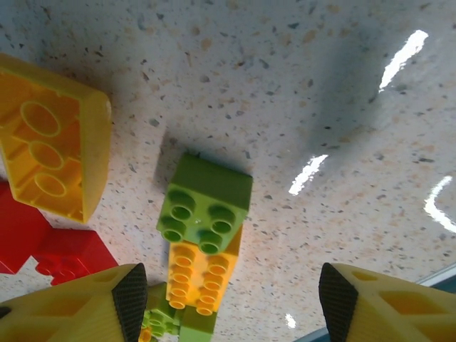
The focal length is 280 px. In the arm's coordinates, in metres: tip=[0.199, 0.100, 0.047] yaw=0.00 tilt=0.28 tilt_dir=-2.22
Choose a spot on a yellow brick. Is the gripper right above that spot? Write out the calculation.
Yellow brick: pixel (198, 280)
Where the gripper would land: (241, 229)
Gap right in the picture ≈ -0.022 m
Gap up in the picture ≈ -0.047 m
Picture right, in the arm's axes = (cos(yaw), sin(yaw)) = (cos(0.00), sin(0.00)) = (1.000, 0.000)
Picture up, in the arm's axes = (-sin(yaw), cos(yaw)) = (0.000, 1.000)
Move = gap right × picture right + gap up × picture up = -0.022 × (1.000, 0.000) + (-0.047) × (0.000, 1.000) = (-0.022, -0.047) m
Target = tip + move = (0.199, 0.100) + (-0.022, -0.047) = (0.177, 0.053) m
Length of the move = √((-0.022)² + (-0.047)²) = 0.052 m
Lined up (within 0.02 m)? 0.052 ≥ 0.02, so no
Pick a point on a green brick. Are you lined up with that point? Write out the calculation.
Green brick: pixel (203, 206)
Where the gripper would land: (241, 229)
Gap right in the picture ≈ -0.015 m
Gap up in the picture ≈ 0.010 m
Picture right, in the arm's axes = (cos(yaw), sin(yaw)) = (cos(0.00), sin(0.00)) = (1.000, 0.000)
Picture up, in the arm's axes = (-sin(yaw), cos(yaw)) = (0.000, 1.000)
Move = gap right × picture right + gap up × picture up = -0.015 × (1.000, 0.000) + 0.010 × (0.000, 1.000) = (-0.015, 0.010) m
Target = tip + move = (0.199, 0.100) + (-0.015, 0.010) = (0.184, 0.110) m
Length of the move = √((-0.015)² + 0.010²) = 0.018 m
Lined up (within 0.02 m)? 0.018 < 0.02, so yes
